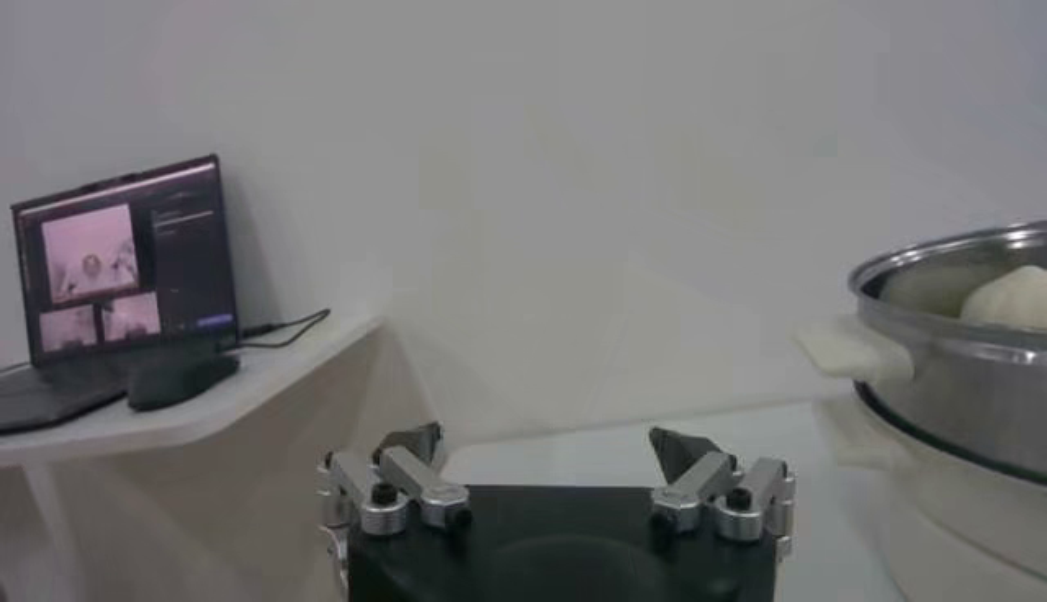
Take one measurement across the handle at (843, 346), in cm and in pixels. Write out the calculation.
Physical size ≈ 6.9 cm
Edge pixels: (795, 339), (910, 356)
Apparent size = √((910 - 795)² + (356 - 339)²) = 116 px
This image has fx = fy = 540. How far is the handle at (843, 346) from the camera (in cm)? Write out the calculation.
Depth = focal length · physical size / apparent size = 540 · 6.9 / 116 = 32.1 cm
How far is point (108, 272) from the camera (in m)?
0.743
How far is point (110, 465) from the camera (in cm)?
87.9
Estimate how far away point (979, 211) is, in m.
0.595
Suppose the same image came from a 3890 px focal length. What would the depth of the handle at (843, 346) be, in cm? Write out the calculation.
Depth = focal length · physical size / apparent size = 3890 · 6.9 / 116 = 231.4 cm
